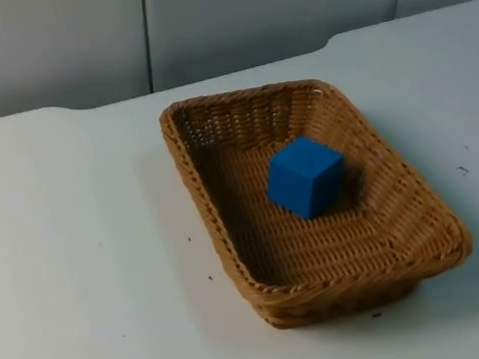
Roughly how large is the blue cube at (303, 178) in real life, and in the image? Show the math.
Real span ≈ 6.5 cm
Edges: (289, 210), (319, 145)
Apparent span = √((319 - 289)² + (210 - 145)²) = 72 px
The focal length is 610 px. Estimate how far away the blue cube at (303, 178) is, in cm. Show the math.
Distance = focal length × real span / apparent span = 610 × 6.5 / 72 = 55.1 cm
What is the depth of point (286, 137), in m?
0.68
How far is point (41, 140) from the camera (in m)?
0.71
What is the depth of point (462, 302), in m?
0.52
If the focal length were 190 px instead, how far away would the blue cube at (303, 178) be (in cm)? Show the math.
Distance = focal length × real span / apparent span = 190 × 6.5 / 72 = 17.2 cm
